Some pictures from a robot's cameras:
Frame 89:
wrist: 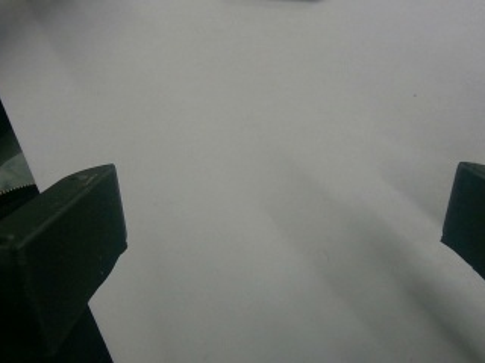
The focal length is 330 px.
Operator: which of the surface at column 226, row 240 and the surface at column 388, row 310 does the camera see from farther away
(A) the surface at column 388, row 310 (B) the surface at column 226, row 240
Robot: B
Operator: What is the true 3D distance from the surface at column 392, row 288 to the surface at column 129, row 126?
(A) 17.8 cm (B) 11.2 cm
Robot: A
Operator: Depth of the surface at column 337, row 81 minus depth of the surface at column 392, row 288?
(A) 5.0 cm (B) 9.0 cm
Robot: A
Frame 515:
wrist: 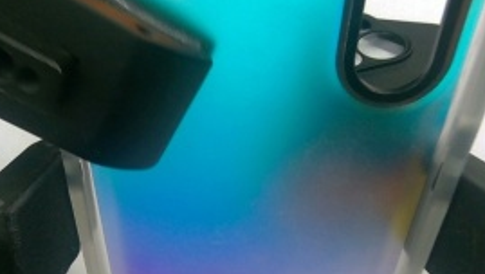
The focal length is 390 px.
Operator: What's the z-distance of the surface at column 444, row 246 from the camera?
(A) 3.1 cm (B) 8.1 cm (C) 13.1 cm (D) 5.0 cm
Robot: B
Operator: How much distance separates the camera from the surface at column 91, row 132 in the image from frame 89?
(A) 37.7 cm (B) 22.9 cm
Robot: B
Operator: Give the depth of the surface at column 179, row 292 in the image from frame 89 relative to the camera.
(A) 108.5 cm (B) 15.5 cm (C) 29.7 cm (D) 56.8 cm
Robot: B
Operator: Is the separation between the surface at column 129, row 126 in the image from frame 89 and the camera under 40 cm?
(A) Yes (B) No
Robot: A
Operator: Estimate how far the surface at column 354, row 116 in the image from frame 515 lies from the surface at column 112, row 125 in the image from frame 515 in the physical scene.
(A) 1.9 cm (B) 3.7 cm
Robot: B
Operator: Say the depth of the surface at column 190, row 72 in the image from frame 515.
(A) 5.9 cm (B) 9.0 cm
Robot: A
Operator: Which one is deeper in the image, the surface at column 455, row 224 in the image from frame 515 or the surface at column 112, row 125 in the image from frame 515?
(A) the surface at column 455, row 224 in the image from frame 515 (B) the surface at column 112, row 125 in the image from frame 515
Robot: A
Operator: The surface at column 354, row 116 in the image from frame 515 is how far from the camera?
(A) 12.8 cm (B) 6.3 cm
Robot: B
